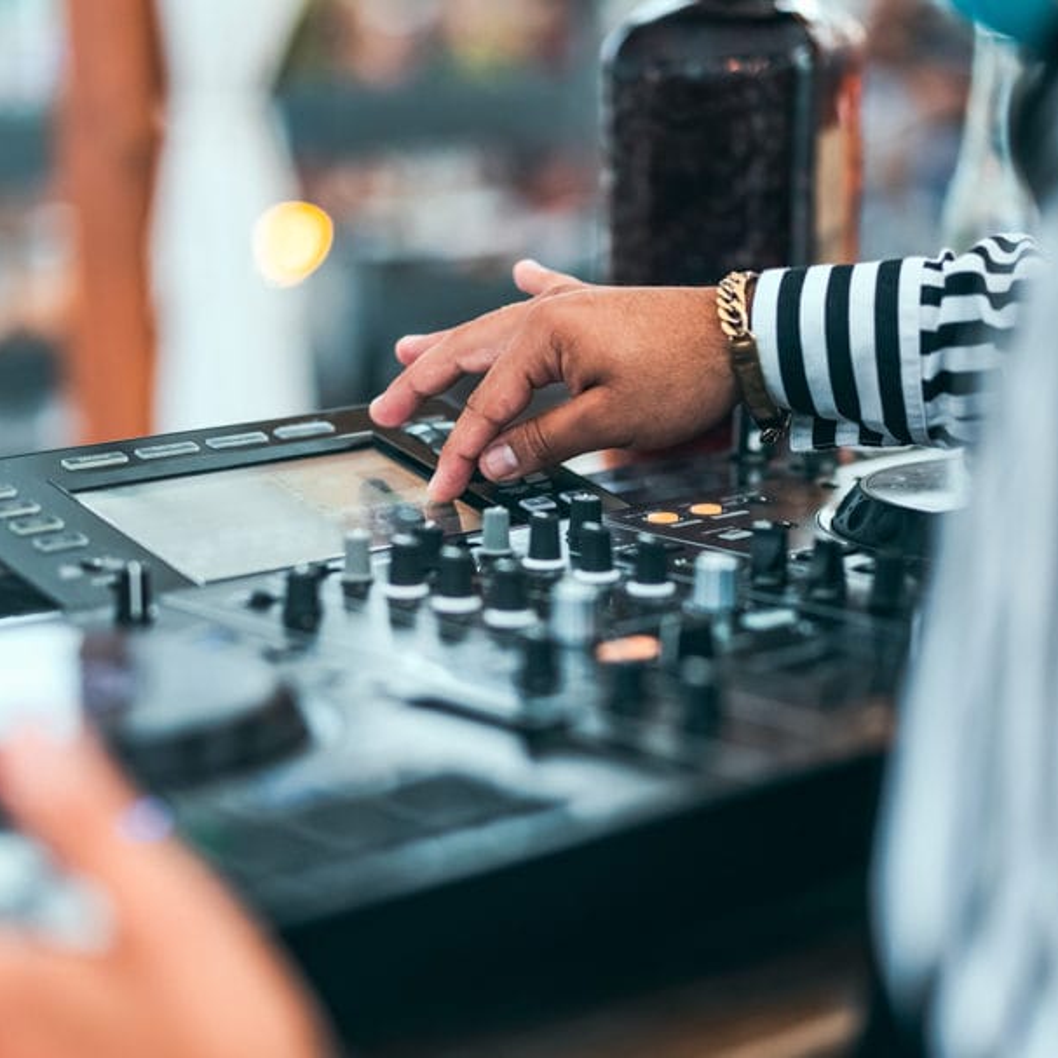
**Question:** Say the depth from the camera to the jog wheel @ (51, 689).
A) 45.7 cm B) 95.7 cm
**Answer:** B)

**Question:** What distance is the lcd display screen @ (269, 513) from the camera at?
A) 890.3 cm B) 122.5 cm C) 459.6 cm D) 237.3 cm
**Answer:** B)

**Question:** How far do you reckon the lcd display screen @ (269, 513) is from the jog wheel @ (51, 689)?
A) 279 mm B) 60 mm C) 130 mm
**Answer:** A)

